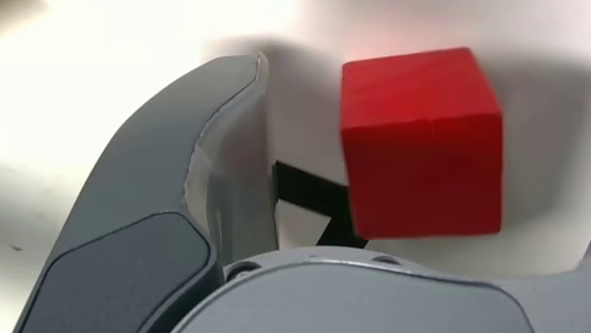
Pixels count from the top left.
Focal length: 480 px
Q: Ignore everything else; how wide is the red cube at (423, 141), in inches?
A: 1.5 inches
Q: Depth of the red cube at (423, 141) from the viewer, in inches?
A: 4.5 inches
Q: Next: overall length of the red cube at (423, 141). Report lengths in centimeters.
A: 5.3 centimeters
